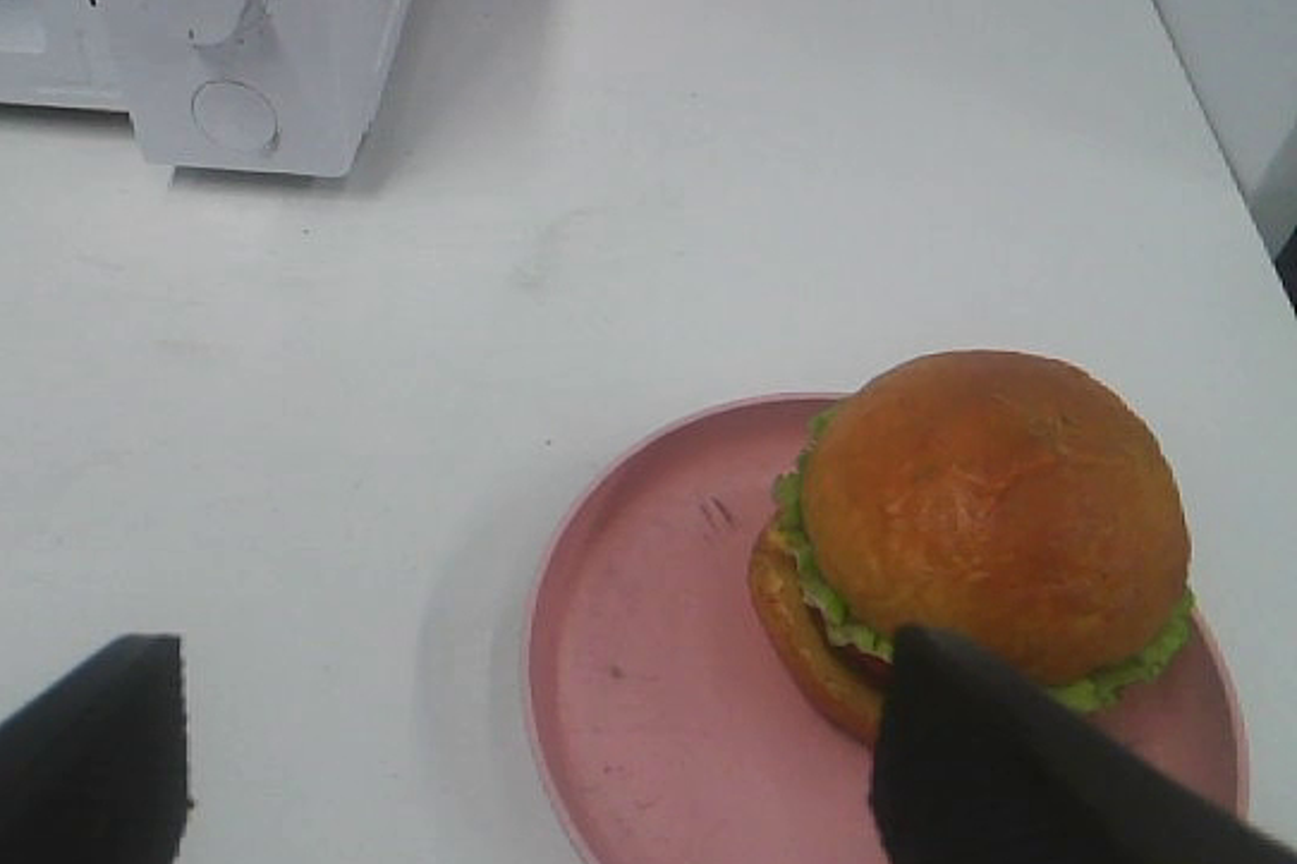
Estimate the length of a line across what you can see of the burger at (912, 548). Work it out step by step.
True span ≈ 12.4 cm
Opposite edges: (750, 572), (1184, 508)
Span in the image = √((1184 − 750)² + (572 − 508)²) = 439 px
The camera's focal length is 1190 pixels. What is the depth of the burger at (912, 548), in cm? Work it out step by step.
Distance from the camera = focal length × true span ÷ span in the image = 1190 × 12.4 ÷ 439 = 33.6 cm
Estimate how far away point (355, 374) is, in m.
0.473
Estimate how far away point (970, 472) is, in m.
0.317
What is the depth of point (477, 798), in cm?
35.9
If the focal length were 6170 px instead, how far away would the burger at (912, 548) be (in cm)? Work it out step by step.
Distance from the camera = focal length × true span ÷ span in the image = 6170 × 12.4 ÷ 439 = 174.3 cm
